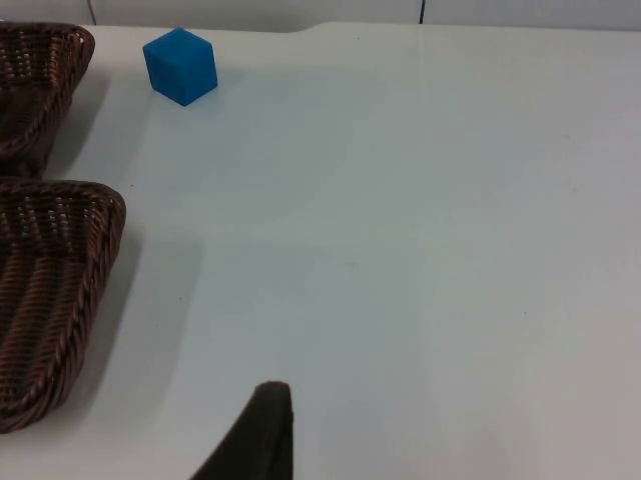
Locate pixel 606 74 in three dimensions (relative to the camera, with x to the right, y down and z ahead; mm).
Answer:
(310, -198, 666)

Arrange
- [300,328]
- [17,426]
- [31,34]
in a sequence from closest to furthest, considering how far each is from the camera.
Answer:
[17,426]
[300,328]
[31,34]

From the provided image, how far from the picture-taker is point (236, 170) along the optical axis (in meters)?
0.566

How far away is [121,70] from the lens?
0.668m

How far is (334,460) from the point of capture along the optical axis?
39.1 centimetres

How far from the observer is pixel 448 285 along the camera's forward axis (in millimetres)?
481

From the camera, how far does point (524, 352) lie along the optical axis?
0.442 metres

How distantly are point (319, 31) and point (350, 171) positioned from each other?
244mm

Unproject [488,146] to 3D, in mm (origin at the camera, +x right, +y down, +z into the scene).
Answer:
(162, -107, 589)

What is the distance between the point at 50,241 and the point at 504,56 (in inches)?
20.14

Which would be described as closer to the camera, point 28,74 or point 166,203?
point 166,203

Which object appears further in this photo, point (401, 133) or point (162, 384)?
point (401, 133)

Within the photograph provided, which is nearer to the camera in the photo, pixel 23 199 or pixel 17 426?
pixel 17 426

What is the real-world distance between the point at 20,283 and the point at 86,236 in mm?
60

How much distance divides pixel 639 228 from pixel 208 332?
1.206 feet

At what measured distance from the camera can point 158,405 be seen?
415 mm

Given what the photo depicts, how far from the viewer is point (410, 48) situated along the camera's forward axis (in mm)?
699

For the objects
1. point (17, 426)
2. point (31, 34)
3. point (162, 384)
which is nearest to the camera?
point (17, 426)

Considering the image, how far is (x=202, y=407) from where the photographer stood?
41.4cm

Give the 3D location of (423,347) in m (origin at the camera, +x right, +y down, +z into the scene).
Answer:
(0.076, 0.066, 0.445)

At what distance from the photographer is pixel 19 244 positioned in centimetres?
48.1

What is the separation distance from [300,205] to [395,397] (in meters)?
0.197

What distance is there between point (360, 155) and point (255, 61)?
0.192m
